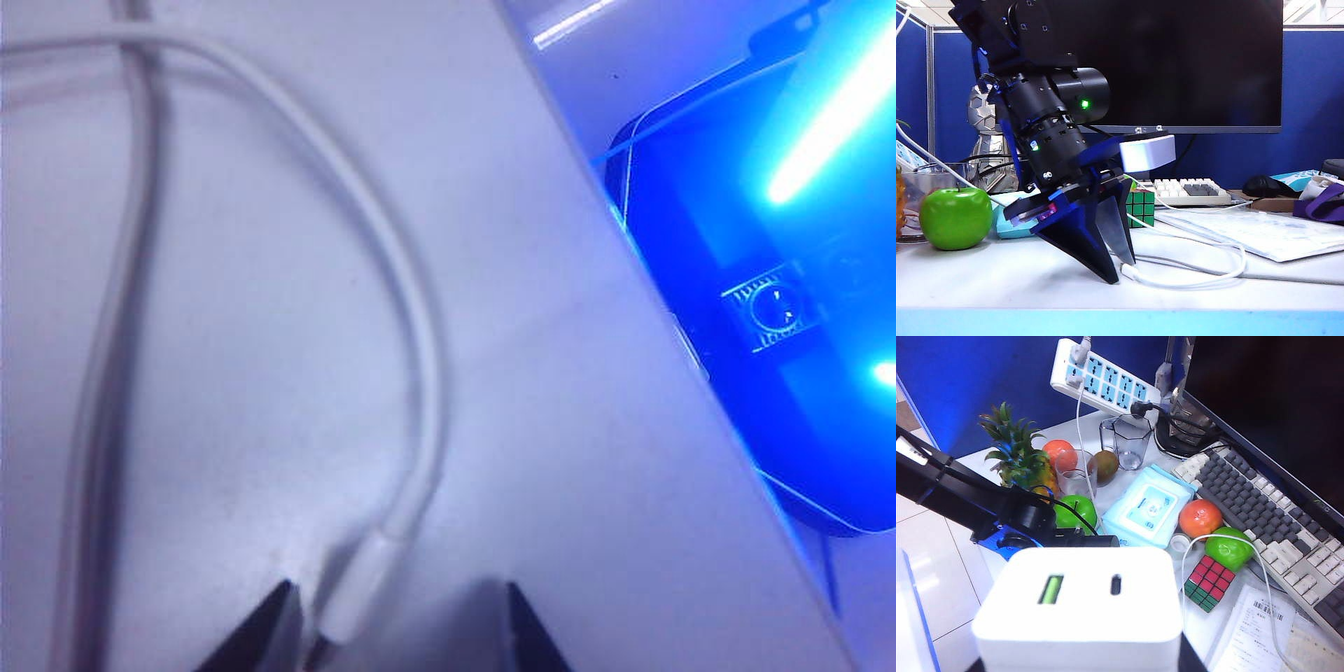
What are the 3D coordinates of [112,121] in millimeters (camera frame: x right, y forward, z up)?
(-67, 123, 42)

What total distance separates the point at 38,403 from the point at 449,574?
8.4 centimetres

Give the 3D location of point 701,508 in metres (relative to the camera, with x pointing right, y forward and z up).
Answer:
(0.040, 0.105, -0.028)

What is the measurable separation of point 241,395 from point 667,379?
76mm

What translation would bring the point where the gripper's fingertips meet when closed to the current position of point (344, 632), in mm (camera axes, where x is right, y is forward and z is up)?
(-10, 12, -11)

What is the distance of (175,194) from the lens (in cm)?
12.1

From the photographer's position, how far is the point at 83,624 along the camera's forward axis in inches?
4.60

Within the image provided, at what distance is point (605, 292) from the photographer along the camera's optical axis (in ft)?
0.358

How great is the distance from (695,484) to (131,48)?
0.432ft

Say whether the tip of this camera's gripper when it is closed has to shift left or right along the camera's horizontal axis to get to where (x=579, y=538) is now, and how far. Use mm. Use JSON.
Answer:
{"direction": "right", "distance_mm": 29}

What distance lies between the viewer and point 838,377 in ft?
1.917

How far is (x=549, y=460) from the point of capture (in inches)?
4.28

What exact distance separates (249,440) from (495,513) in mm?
46

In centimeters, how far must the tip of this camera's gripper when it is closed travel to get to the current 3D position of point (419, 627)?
1.9

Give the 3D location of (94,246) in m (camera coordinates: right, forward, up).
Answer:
(-0.070, 0.122, 0.017)

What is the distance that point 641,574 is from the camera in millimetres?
106

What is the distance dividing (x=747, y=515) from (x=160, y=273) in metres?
0.112

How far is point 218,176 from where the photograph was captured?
120 millimetres

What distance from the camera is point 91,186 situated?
0.404 ft

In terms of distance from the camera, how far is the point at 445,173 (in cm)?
11.4

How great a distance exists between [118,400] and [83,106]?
5.8 centimetres
